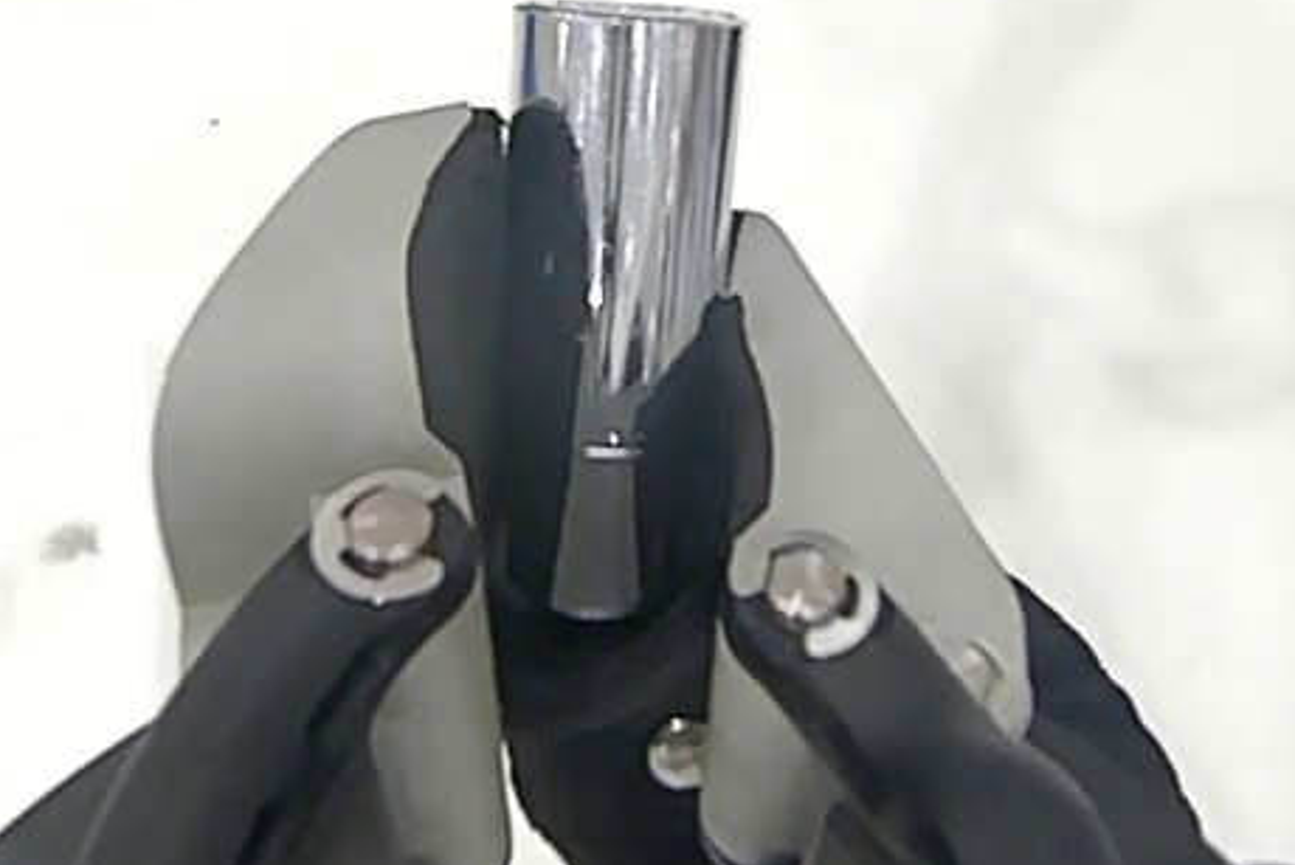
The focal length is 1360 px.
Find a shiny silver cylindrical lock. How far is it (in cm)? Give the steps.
Position in the image: (623, 100)
Endpoints: (597, 619), (630, 5)
Size in the image = sqrt((630 - 597)**2 + (619 - 5)**2) = 615 px
True size ~ 4.9 cm
Depth = focal length * true size / size in the image = 1360 * 4.9 / 615 = 10.8 cm
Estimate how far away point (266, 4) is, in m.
0.47
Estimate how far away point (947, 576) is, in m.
0.09
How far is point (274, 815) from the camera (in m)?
0.07
